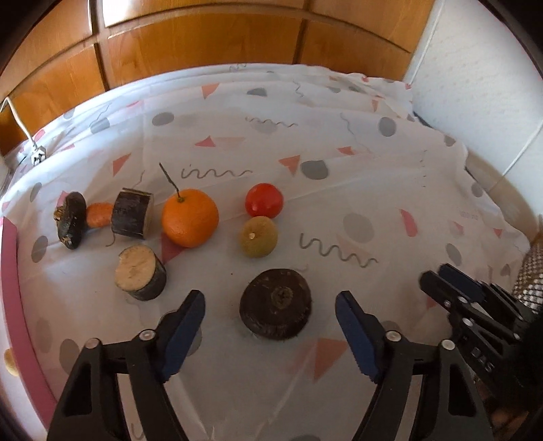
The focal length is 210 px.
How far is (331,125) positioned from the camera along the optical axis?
243 millimetres

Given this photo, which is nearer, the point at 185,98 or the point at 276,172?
the point at 276,172

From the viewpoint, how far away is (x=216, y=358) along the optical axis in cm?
10.8

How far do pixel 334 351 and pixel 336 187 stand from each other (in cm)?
14.6

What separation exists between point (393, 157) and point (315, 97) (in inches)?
5.86

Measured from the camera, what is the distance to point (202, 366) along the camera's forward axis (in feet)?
0.342

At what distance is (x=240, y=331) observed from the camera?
11.9 centimetres

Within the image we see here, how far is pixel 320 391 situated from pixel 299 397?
0.046 feet

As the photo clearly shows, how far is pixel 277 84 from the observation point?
25.3cm

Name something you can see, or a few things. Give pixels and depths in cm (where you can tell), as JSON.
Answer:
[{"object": "orange", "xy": [189, 217], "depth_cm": 12.4}, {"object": "pink-edged tray", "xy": [13, 288]}, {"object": "yellow-green fruit", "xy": [257, 236], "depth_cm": 13.5}, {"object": "dark brown round fruit", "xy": [276, 303], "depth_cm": 11.2}, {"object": "small yellow fruit", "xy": [10, 361]}, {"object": "red tomato", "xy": [264, 200], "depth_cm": 14.9}]

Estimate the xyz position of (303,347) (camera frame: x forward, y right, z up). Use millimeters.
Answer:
(117, 21, -70)

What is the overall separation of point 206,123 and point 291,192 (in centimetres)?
14.2

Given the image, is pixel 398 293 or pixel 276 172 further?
pixel 276 172

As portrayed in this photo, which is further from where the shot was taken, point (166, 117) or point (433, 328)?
point (166, 117)

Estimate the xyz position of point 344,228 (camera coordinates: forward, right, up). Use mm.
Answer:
(170, 64, 7)

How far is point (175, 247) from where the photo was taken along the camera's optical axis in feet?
0.465

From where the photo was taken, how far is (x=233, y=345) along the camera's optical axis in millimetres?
114

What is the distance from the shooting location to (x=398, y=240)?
170 mm
